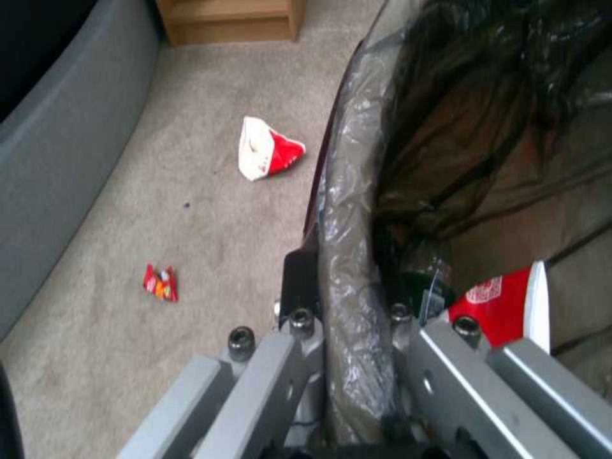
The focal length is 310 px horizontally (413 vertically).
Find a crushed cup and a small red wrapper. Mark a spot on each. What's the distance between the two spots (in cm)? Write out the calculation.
Crushed cup: at (264, 157), depth ~ 69.0 cm
Small red wrapper: at (161, 284), depth ~ 59.9 cm
Offset in the image plane ~ 27.4 cm
Depth offset = 69.0 - 59.9 = 9.1 cm
Straight-line distance = sqrt(offset in the image plane**2 + depth offset**2) = sqrt(27.4**2 + 9.1**2) = 28.9 cm
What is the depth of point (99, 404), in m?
0.519
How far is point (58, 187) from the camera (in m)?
0.615
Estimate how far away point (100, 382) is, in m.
0.535
